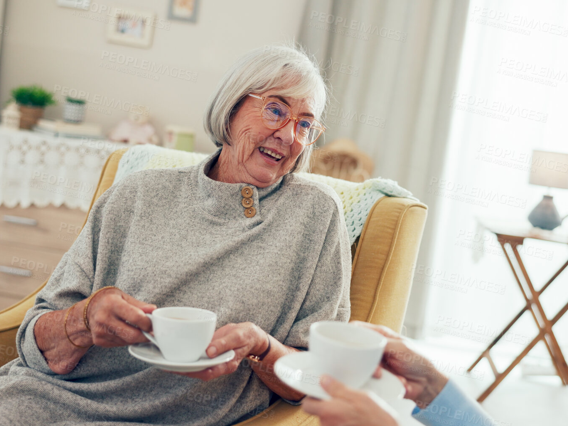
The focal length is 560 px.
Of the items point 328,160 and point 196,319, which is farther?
point 328,160

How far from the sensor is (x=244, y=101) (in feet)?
4.56

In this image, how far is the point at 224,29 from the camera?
3244 millimetres

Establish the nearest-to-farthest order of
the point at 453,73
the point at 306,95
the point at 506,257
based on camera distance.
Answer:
1. the point at 306,95
2. the point at 506,257
3. the point at 453,73

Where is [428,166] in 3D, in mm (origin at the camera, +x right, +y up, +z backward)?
(864, 278, -3308)

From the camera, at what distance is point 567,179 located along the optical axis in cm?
262

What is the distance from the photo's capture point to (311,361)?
0.73 metres

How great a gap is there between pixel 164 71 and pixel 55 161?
83 cm

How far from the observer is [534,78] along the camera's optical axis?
3118 millimetres

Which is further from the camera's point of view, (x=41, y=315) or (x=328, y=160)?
(x=328, y=160)

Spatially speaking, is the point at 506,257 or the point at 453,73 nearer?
the point at 506,257

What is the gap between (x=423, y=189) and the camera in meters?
3.31

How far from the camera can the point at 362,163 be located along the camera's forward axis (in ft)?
10.7

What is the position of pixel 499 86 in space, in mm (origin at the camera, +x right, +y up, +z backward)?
(1242, 733, -3172)

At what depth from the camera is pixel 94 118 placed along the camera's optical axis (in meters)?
3.35

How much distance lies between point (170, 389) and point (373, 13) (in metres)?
2.69

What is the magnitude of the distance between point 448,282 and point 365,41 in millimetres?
1523

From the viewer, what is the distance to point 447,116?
10.7 feet

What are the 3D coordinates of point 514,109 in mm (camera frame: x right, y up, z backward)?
(1327, 598, -3161)

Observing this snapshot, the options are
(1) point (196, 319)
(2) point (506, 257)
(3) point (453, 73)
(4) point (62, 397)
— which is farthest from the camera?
(3) point (453, 73)

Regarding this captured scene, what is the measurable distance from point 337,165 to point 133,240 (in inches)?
85.1

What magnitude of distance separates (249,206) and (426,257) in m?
2.25

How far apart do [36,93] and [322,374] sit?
2.86m
